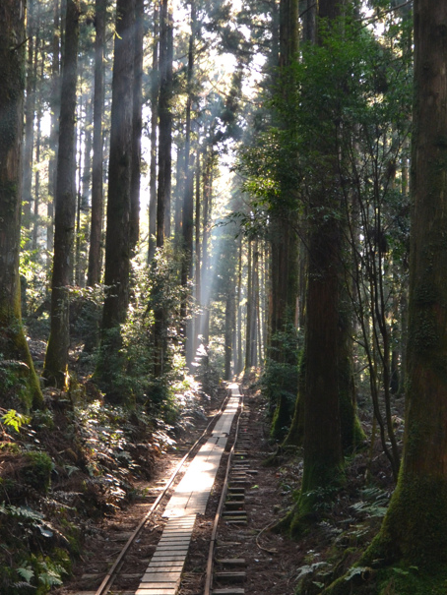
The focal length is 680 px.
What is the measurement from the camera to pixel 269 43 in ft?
86.7

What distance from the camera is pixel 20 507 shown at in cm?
719

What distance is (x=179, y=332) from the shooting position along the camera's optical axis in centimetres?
2288

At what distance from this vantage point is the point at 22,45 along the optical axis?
9.96 metres

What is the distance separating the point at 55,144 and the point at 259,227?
32005 millimetres

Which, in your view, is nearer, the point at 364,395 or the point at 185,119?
the point at 364,395

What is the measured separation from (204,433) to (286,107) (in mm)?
13739

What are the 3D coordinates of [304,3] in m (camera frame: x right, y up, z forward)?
(3.08, 11.15, 25.39)

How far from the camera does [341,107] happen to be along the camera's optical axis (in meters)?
7.65

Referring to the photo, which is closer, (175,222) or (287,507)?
(287,507)

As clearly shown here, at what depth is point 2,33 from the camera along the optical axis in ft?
32.1

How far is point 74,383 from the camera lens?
42.7ft

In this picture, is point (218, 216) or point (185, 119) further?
point (218, 216)

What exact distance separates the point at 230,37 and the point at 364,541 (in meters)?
24.1

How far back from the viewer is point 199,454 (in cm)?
1616

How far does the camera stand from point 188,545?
891 cm

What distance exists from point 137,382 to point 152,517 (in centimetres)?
505

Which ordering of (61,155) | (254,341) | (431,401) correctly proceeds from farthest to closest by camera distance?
(254,341) → (61,155) → (431,401)

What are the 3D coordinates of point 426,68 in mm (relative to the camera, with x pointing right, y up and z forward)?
(1766, 1998, 5907)

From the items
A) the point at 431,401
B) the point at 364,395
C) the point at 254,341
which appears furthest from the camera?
the point at 254,341

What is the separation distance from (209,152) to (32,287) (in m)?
19.5

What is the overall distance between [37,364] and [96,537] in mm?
7627

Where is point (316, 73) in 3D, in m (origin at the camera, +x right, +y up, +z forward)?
(1.04, 2.51, 7.54)
